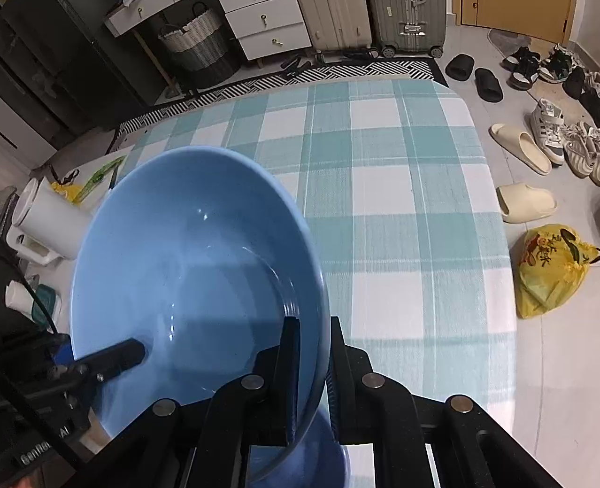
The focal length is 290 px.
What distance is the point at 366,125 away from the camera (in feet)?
1.325

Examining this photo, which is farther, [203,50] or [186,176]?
[203,50]

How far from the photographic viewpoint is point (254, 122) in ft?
1.556

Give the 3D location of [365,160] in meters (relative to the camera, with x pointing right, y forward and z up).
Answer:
(0.089, 0.377, 0.115)

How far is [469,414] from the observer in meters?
0.058

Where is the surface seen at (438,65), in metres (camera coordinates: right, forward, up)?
(0.647, 1.065, 0.862)

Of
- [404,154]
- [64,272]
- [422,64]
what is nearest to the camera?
[404,154]

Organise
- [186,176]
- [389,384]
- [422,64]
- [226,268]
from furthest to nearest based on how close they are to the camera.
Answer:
[422,64] > [226,268] > [186,176] > [389,384]

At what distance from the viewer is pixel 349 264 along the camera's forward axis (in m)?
0.322

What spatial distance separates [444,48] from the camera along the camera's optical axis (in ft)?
3.677

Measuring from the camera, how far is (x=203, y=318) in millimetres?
186

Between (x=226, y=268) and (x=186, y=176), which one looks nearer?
(x=186, y=176)

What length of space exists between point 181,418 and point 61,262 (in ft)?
2.907

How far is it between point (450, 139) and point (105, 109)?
206.6 centimetres

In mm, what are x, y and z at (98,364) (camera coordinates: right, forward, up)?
(-118, 127, -68)

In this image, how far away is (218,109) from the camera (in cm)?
52.8

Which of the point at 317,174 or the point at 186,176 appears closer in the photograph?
the point at 186,176

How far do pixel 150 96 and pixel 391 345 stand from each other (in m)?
1.947

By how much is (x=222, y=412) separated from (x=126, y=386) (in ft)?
0.437

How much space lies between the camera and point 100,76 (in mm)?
1214

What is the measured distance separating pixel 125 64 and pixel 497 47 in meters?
2.154

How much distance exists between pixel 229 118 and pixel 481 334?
529mm

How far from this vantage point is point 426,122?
379 millimetres
